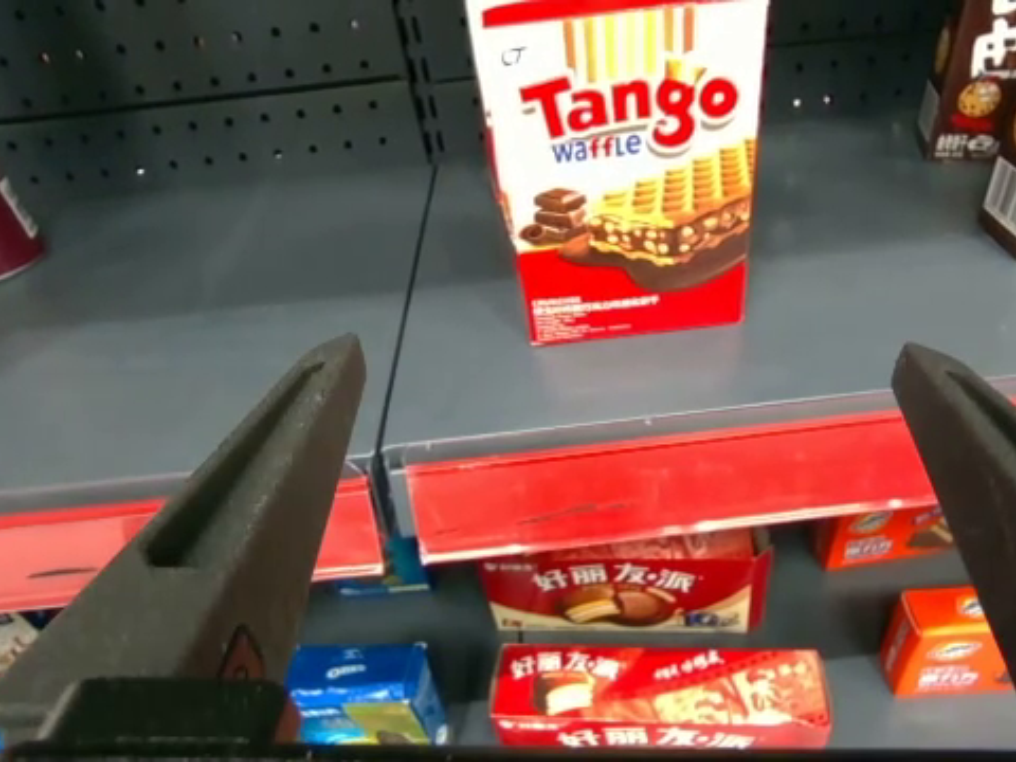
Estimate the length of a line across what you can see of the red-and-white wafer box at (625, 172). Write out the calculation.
Physical span ≈ 10.6 cm
Endpoints: (494, 172), (754, 172)
Span in pixels = 754 − 494 = 260 px
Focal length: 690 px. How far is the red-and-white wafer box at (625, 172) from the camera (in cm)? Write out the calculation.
Depth = focal length × physical span / span in pixels = 690 × 10.6 / 260 = 28.1 cm
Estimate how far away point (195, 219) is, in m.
0.441
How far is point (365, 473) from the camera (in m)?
0.266
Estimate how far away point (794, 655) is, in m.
0.503
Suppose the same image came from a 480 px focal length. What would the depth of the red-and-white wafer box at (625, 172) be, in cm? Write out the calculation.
Depth = focal length × physical span / span in pixels = 480 × 10.6 / 260 = 19.6 cm
